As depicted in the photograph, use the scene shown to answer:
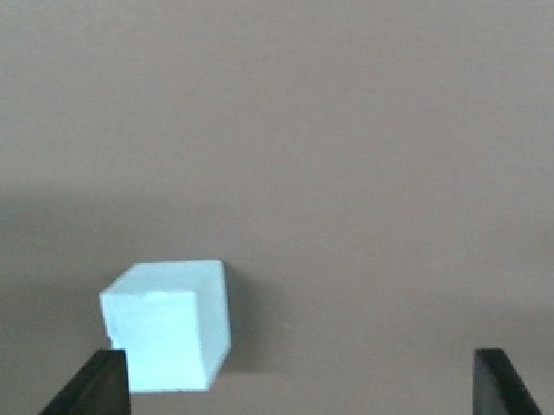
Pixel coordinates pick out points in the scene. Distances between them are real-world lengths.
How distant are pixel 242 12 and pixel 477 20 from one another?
0.145 m

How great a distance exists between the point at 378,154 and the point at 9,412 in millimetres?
320

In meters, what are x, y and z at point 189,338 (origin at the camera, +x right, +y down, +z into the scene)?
(-0.049, 0.074, 0.350)

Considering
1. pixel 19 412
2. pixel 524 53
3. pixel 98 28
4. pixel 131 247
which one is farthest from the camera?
pixel 19 412

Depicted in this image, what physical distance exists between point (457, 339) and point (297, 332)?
4.25 inches

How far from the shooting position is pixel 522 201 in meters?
0.368

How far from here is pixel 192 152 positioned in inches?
15.19

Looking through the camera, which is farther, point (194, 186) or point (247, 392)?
point (247, 392)

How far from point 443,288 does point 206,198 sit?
16.8 cm

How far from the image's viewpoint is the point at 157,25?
36.9cm

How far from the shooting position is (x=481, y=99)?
35.6 cm

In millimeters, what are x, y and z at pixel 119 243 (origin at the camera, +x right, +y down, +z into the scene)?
(-104, 24, 407)

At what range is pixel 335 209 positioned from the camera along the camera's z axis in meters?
0.384

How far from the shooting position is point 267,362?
0.416m

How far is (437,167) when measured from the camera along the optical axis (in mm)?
369

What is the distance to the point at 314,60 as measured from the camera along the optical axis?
0.362 metres

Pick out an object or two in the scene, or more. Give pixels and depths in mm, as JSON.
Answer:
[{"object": "blue block", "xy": [166, 324], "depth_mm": 350}]

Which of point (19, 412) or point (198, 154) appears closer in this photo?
point (198, 154)
